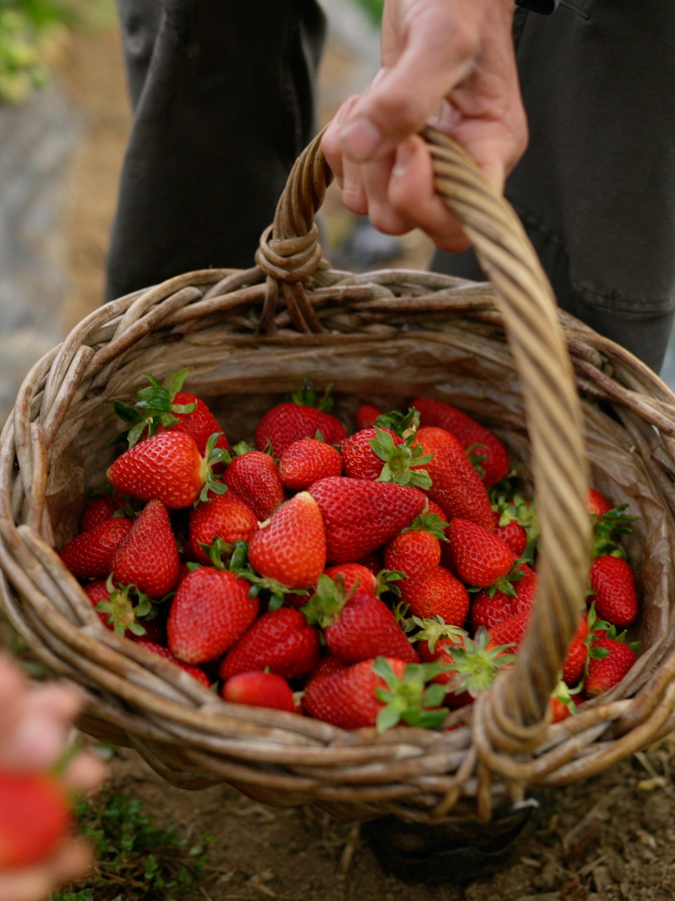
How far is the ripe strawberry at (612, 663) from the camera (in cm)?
74.2
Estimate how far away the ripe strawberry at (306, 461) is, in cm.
78.4
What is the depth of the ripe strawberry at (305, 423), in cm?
82.0
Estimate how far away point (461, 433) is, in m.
0.830
